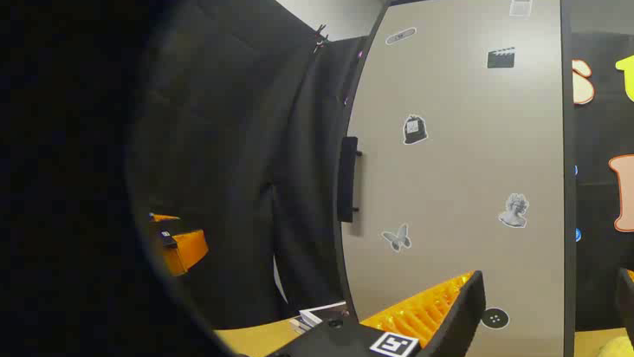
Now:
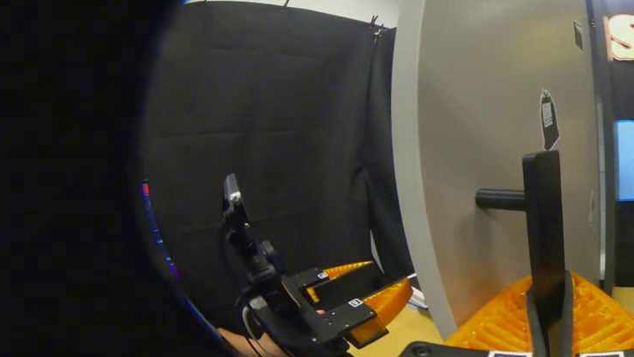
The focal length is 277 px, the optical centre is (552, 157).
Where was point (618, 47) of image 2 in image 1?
hidden
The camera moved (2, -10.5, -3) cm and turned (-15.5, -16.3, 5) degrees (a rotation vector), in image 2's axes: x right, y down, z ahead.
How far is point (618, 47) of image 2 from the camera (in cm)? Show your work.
Match in image 1: hidden, so can't triangulate
Depth ≈ 83.6 cm
